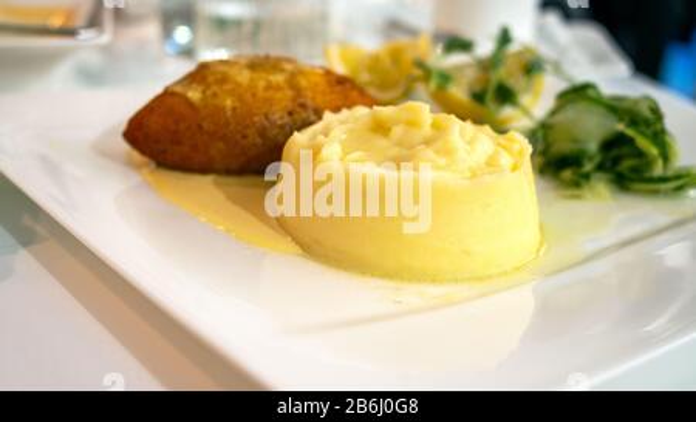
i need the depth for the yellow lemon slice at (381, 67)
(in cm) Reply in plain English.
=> In camera coordinates, the yellow lemon slice at (381, 67) has a depth of 77.5cm.
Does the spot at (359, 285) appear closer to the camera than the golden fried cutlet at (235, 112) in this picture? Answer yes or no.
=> Yes
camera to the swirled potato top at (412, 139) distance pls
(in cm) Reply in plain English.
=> Measured from the camera, the swirled potato top at (412, 139) is 58.6cm away.
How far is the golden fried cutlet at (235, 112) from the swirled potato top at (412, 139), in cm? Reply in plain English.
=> The actual distance between the golden fried cutlet at (235, 112) and the swirled potato top at (412, 139) is close to 9.8cm.
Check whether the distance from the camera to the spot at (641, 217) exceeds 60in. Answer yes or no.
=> No
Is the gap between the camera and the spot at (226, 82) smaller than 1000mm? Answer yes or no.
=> Yes
